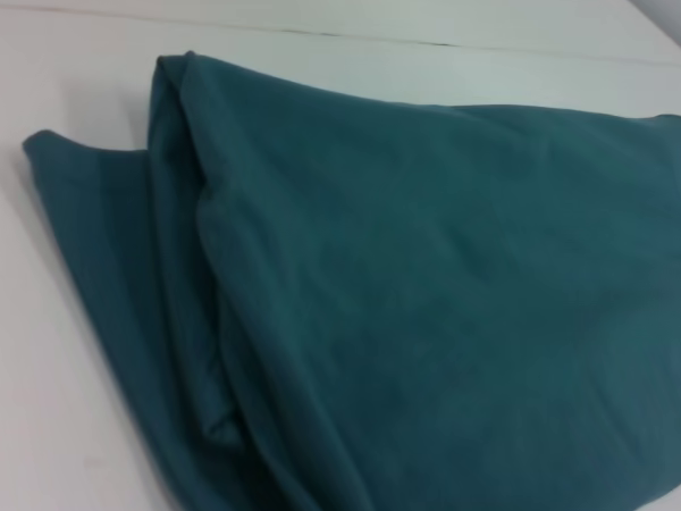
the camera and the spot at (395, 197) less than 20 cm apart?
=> no
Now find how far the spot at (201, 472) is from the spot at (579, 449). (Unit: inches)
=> They're about 5.8 in apart.
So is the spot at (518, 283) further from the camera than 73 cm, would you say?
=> no
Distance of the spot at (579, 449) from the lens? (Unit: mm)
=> 271 mm or so.
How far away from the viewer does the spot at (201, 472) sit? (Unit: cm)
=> It's about 21.3 cm away.
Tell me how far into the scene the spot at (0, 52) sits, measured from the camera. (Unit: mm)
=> Somewhere near 306 mm.
